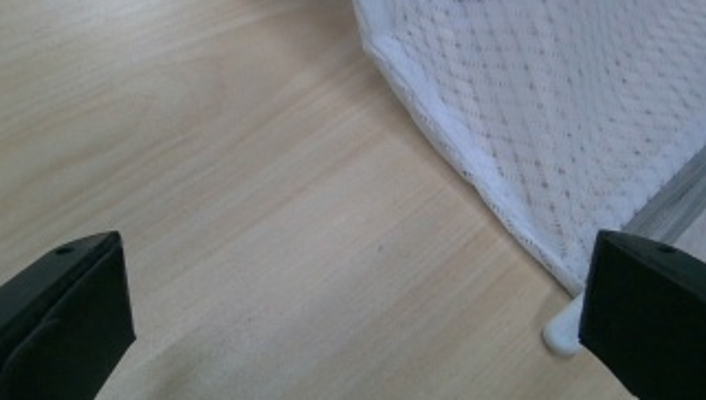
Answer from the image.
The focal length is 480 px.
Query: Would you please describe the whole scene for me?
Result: A white fabric item with a mesh-like texture lies on a light wooden surface, towards the upper right. Two dark gripper fingers come into view from the lower left and lower right, and the right one overlaps the area near the fabric's lower corner.
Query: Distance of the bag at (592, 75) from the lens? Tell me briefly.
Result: The camera is 0.188 metres from the bag at (592, 75).
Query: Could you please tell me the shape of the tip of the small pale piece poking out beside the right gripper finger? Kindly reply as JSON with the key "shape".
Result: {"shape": "rounded"}
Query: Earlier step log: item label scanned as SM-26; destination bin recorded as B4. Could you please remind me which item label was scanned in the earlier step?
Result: The item label scanned was SM-26.
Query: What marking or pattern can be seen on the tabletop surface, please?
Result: Light wood grain streaks
